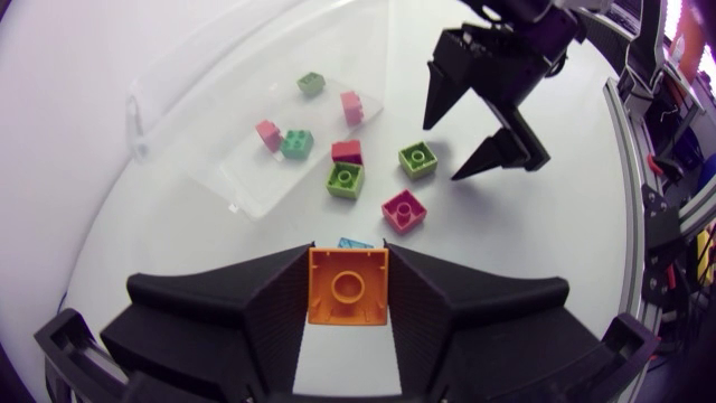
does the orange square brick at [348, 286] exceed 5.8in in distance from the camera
Nope.
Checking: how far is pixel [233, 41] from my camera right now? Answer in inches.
10.6in.
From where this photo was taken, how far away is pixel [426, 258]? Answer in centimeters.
7.9cm.
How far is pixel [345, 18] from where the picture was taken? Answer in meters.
0.183m.
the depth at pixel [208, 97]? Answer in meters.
0.137m.
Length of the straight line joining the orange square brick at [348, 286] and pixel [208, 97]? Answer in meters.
0.136m.
